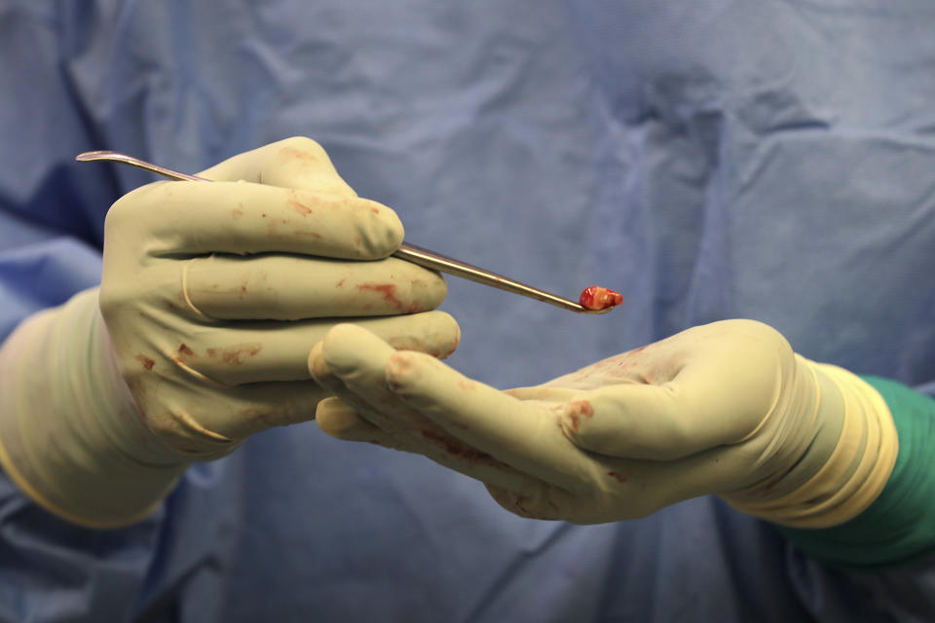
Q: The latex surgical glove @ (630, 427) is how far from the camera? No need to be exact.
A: The camera is 13in from the latex surgical glove @ (630, 427).
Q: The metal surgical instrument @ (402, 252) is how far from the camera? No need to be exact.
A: The camera is 14in from the metal surgical instrument @ (402, 252).
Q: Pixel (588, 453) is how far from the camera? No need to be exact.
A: The camera is 13in from pixel (588, 453).
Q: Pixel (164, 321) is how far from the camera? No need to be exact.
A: The camera is 14in from pixel (164, 321).
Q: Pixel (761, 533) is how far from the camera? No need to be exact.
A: The camera is 18in from pixel (761, 533).
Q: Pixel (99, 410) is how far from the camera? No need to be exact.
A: The camera is 16in from pixel (99, 410).
